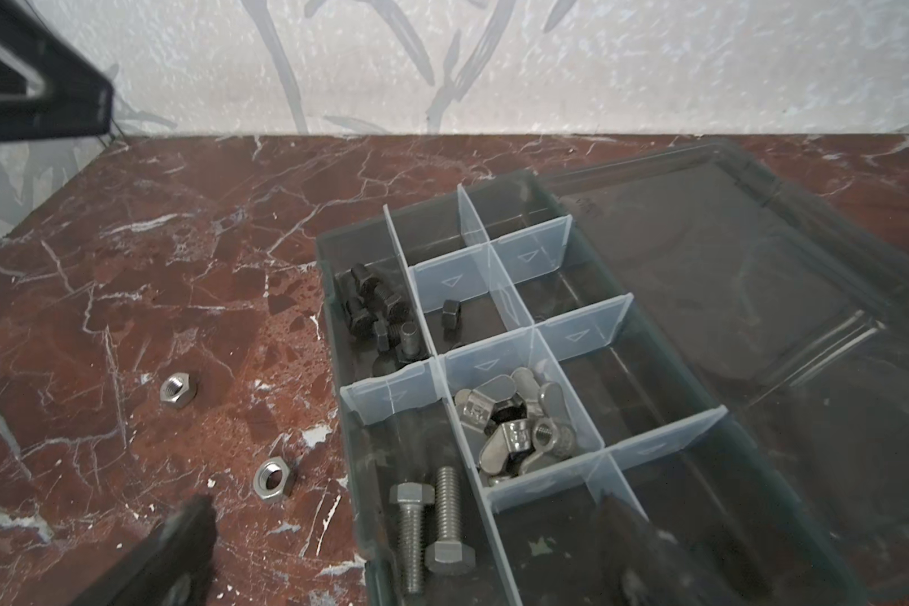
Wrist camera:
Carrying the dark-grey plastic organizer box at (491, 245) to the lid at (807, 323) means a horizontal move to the right in the frame.
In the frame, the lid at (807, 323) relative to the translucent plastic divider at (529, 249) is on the right.
